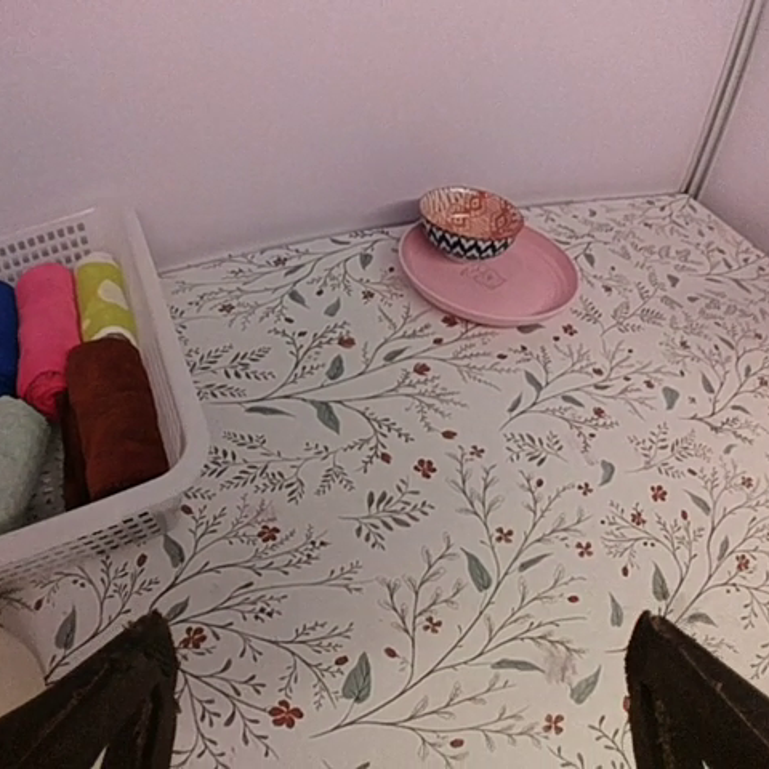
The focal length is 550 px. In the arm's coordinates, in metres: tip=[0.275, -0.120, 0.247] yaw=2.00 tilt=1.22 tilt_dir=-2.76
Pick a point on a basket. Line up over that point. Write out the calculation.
Basket: at (5, 561)
Spot straight below the gripper: (358, 753)
Offset right in the image ~ -0.190 m
Offset up in the image ~ 0.057 m
Image right, in the arm's axes = (cos(yaw), sin(yaw)) = (cos(2.00), sin(2.00)) = (-0.416, 0.909)
Image up, in the arm's axes = (-sin(yaw), cos(yaw)) = (-0.909, -0.416)
Move = offset right * image right + offset up * image up = -0.190 * (-0.416, 0.909) + 0.057 * (-0.909, -0.416) = (0.027, -0.196) m
New position = tip + move = (0.275, -0.120) + (0.027, -0.196) = (0.302, -0.316) m
Length of the move = sqrt(0.027**2 + (-0.196)**2) = 0.198 m
Lined up before moving (within 0.02 m)? 0.198 >= 0.02, so no
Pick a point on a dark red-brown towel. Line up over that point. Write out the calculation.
Dark red-brown towel: at (108, 383)
Spot straight below the gripper: (358, 753)
Offset right in the image ~ -0.187 m
Offset up in the image ~ 0.207 m
Image right, in the arm's axes = (cos(yaw), sin(yaw)) = (cos(2.00), sin(2.00)) = (-0.416, 0.909)
Image up, in the arm's axes = (-sin(yaw), cos(yaw)) = (-0.909, -0.416)
Move = offset right * image right + offset up * image up = -0.187 * (-0.416, 0.909) + 0.207 * (-0.909, -0.416) = (-0.110, -0.256) m
New position = tip + move = (0.275, -0.120) + (-0.110, -0.256) = (0.165, -0.376) m
Length of the move = sqrt((-0.110)**2 + (-0.256)**2) = 0.279 m
Lined up before moving (within 0.02 m)? 0.279 >= 0.02, so no
